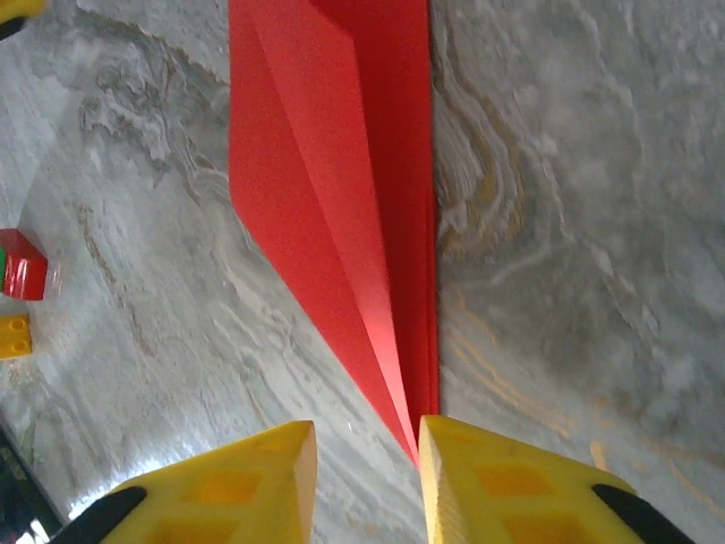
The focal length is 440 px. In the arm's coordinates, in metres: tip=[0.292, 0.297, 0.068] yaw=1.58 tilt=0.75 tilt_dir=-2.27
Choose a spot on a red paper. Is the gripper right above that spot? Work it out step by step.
Red paper: at (331, 159)
Spot straight below the gripper: (465, 389)
Error right in the image ≈ -0.041 m
Error up in the image ≈ 0.076 m
Image right, in the arm's axes = (cos(yaw), sin(yaw)) = (cos(1.58), sin(1.58)) = (-0.009, 1.000)
Image up, in the arm's axes = (-sin(yaw), cos(yaw)) = (-1.000, -0.009)
Move = error right · image right + error up · image up = -0.041 · (-0.009, 1.000) + 0.076 · (-1.000, -0.009) = (-0.076, -0.042) m
Target = tip + move = (0.292, 0.297) + (-0.076, -0.042) = (0.216, 0.255) m
Distance to move = √((-0.076)² + (-0.042)²) = 0.087 m
Lined up (within 0.02 m)? 0.087 ≥ 0.02, so no
